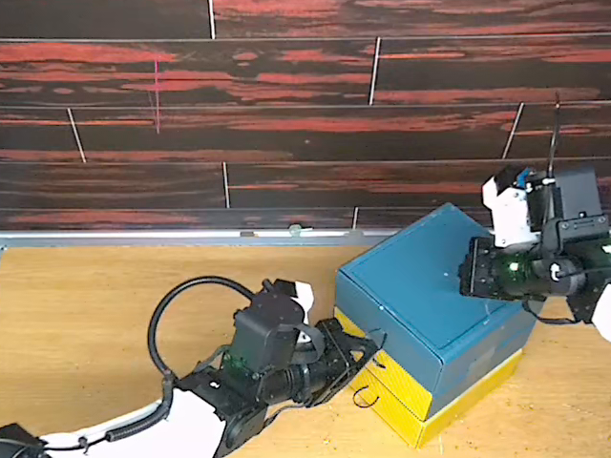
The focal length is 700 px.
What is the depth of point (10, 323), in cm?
114.6
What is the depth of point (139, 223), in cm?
126.2
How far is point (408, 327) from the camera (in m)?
0.828
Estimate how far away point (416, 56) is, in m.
0.977
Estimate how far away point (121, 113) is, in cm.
105.9
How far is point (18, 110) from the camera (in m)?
1.061
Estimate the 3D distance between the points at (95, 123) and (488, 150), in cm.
61.5
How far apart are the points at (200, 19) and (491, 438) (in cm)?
70.0
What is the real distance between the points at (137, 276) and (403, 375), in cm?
51.8
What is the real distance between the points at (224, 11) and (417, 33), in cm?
26.2
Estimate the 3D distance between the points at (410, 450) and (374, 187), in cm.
46.3
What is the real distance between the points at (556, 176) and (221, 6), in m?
0.506
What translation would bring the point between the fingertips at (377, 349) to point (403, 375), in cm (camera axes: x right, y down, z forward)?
3.6, 3.4, 2.3
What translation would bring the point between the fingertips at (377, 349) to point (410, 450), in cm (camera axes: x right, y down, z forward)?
6.2, 14.7, 11.6
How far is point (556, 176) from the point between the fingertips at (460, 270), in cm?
23.5
